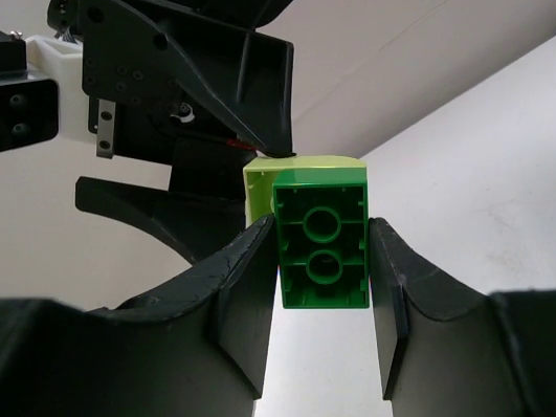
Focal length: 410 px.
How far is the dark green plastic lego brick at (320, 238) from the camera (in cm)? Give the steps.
Real size ≈ 5.0 cm
Edge pixels: (319, 168), (322, 307)
Size in the image = sqrt((322 - 319)^2 + (307 - 168)^2) = 139 px
Distance from the camera = focal length * real size / size in the image = 410 * 5.0 / 139 = 14.7 cm
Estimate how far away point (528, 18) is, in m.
0.712
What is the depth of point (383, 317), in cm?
9.5
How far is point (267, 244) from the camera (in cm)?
12.7
